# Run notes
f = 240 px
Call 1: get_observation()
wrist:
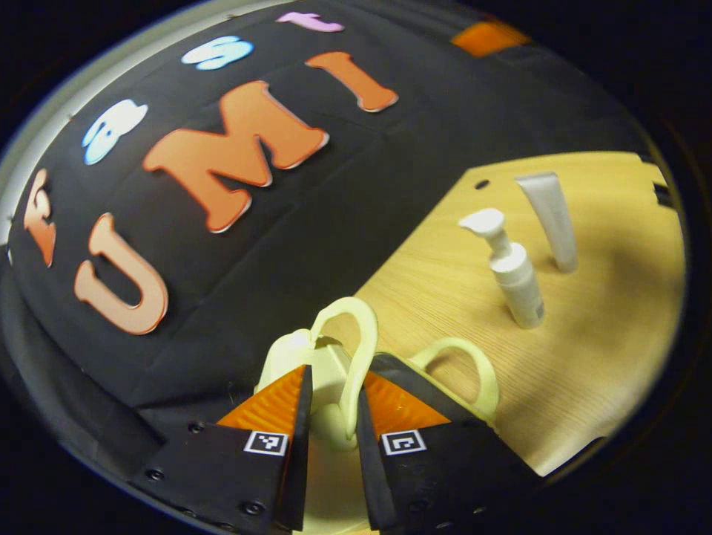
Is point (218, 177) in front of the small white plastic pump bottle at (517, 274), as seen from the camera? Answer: no
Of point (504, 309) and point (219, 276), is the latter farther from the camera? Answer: yes
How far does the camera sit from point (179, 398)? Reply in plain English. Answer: It's about 0.537 metres away.
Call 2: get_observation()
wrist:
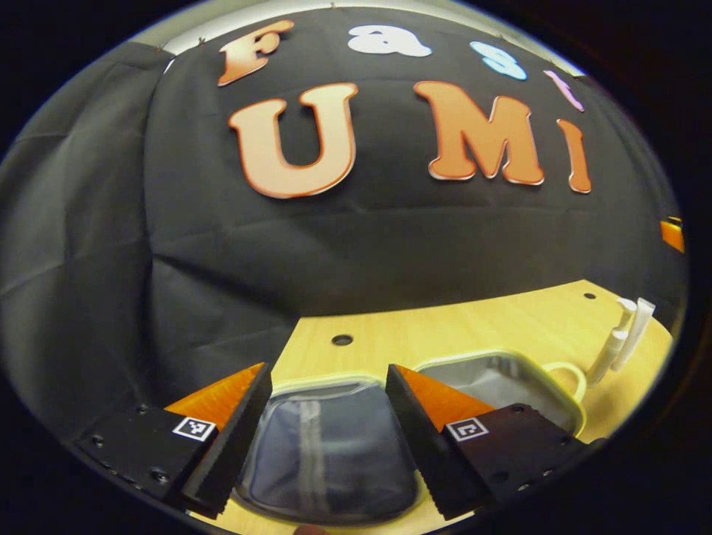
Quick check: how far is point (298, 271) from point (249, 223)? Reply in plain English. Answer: ~0.192 metres
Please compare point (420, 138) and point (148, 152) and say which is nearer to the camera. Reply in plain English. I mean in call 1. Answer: Point (148, 152) is nearer.
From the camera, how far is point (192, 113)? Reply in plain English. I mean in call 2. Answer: 0.408 metres.
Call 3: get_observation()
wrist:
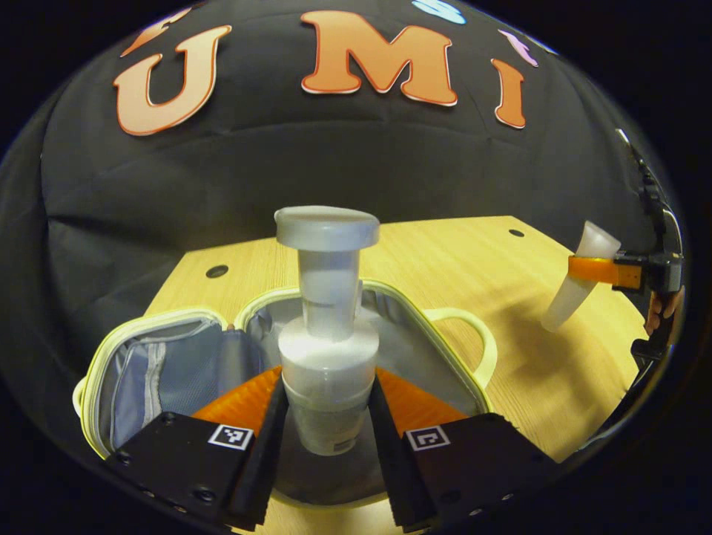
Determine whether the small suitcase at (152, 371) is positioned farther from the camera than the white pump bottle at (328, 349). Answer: yes
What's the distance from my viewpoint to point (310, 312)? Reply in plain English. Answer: Estimated at 0.091 metres.
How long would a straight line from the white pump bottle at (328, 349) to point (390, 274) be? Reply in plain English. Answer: About 0.426 metres apart.
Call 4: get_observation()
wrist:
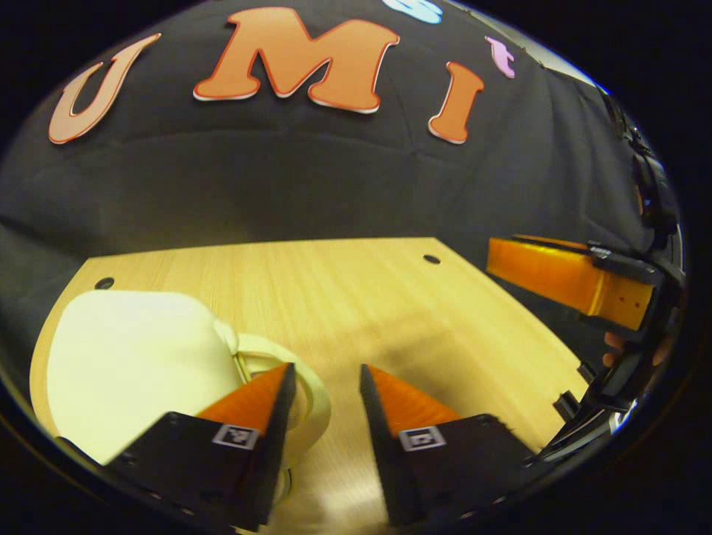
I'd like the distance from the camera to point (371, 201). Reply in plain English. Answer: The depth is 0.613 metres.
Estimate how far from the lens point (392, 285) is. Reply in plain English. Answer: It's roughly 0.544 metres from the lens.
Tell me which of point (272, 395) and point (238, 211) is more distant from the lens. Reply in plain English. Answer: Point (238, 211) is farther.
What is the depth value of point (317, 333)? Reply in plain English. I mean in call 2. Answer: 0.589 metres.
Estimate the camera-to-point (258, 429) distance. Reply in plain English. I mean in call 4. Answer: Roughly 0.062 metres.
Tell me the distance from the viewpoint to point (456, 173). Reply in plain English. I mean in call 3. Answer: I'd say 0.584 metres.
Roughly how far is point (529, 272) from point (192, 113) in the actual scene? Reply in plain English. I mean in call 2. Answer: About 1.147 metres.
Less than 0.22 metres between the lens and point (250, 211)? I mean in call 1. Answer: no
